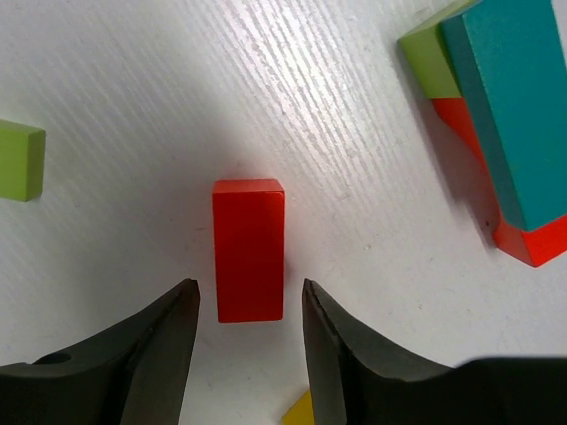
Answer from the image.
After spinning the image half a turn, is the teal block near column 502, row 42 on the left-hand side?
yes

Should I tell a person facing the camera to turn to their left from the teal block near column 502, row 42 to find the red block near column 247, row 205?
no

